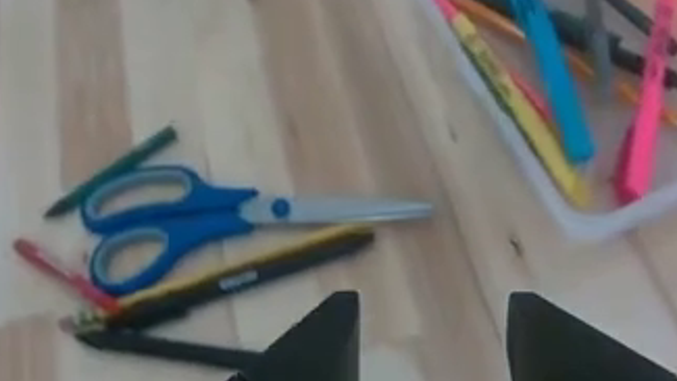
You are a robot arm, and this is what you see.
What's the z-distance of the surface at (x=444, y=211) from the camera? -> 352mm.
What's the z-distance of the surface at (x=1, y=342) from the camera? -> 362mm.
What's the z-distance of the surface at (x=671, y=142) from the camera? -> 340mm.
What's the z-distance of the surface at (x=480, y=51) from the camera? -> 380mm.
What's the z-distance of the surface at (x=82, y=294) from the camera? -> 367mm.
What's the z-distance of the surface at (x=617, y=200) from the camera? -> 326mm.
